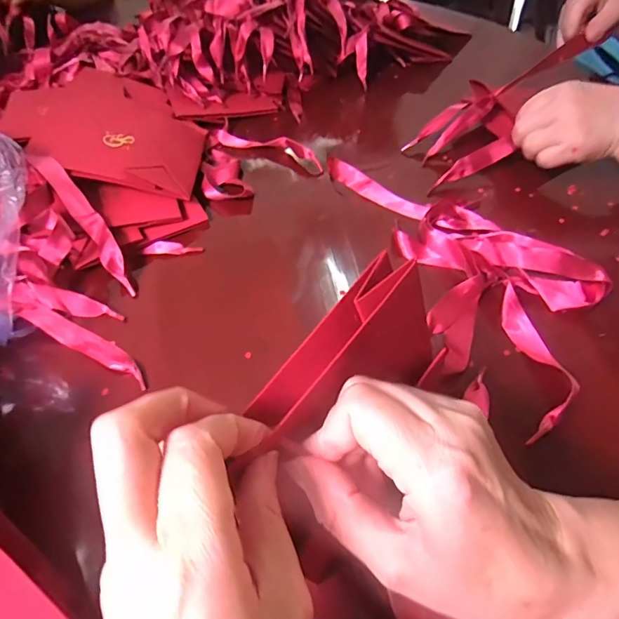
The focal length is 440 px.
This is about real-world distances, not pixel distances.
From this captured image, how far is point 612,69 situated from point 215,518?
4.601 feet

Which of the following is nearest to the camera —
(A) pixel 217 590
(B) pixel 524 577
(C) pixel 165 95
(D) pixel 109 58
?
(A) pixel 217 590

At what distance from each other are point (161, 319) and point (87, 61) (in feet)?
1.579

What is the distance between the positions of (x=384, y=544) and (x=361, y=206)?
370 millimetres

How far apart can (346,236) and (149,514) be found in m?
0.347

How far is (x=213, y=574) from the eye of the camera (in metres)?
0.117

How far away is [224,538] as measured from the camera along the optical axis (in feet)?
0.407

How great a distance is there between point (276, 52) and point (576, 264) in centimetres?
48.3

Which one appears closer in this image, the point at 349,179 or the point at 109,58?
the point at 349,179

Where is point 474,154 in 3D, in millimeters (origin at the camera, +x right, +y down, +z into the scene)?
(181, -169, 479)

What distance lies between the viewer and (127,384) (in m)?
0.347

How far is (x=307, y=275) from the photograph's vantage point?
16.00 inches

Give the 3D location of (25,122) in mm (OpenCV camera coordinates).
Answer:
(-328, -216, 507)

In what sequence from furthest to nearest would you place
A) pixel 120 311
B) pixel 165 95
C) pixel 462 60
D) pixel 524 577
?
pixel 462 60
pixel 165 95
pixel 120 311
pixel 524 577

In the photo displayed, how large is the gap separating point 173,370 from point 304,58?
18.79 inches

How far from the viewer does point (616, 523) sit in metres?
0.184

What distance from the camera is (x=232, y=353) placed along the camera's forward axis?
1.205 ft

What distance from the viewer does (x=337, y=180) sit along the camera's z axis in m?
0.497

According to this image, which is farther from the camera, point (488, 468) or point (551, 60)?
point (551, 60)

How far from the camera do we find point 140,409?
0.139 meters

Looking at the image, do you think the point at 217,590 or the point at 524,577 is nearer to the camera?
the point at 217,590

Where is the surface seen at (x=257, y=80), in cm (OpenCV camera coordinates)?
(-7.4, -32.8, 62.8)

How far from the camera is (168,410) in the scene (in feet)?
0.486
